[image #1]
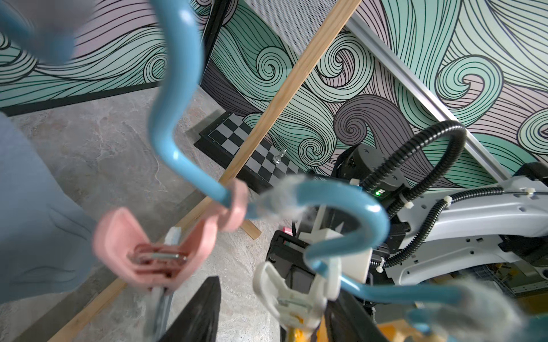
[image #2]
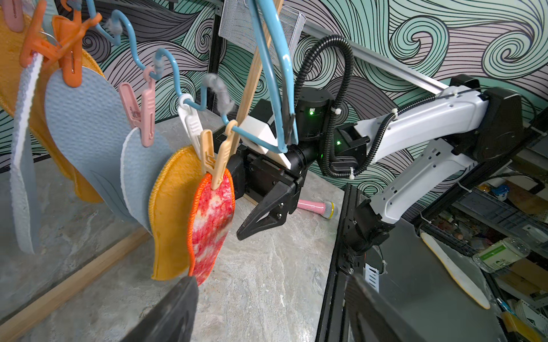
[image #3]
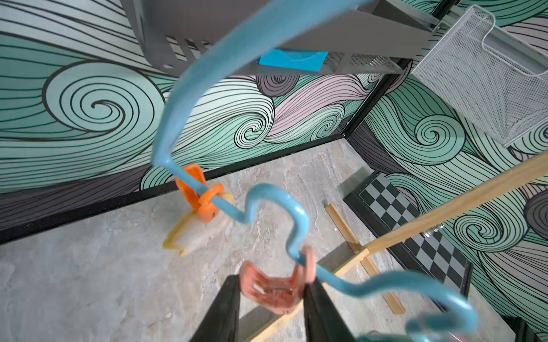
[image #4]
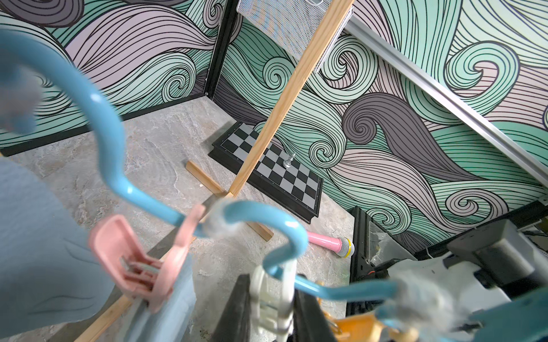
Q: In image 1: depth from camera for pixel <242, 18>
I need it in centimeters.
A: 59.9
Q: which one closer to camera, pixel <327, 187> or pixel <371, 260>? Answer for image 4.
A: pixel <371, 260>
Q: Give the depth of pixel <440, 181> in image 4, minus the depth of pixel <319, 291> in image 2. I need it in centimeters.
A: 17.3
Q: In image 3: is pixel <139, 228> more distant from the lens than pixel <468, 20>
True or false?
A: false
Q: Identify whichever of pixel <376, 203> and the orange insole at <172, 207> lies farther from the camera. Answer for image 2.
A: pixel <376, 203>
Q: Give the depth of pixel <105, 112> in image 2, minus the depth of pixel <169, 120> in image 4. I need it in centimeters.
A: -34.7
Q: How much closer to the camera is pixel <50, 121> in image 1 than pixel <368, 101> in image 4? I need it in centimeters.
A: 24.2
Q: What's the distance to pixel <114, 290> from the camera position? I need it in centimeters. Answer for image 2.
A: 32.5
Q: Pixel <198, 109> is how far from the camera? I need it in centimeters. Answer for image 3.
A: 37.6
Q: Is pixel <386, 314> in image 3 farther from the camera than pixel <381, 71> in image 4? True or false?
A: false
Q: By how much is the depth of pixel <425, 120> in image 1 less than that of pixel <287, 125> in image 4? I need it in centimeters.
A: 18.0
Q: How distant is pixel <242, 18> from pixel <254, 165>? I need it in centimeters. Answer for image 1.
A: 44.0
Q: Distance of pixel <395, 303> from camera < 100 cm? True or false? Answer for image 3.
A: true
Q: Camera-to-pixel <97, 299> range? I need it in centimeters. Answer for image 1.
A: 23.9
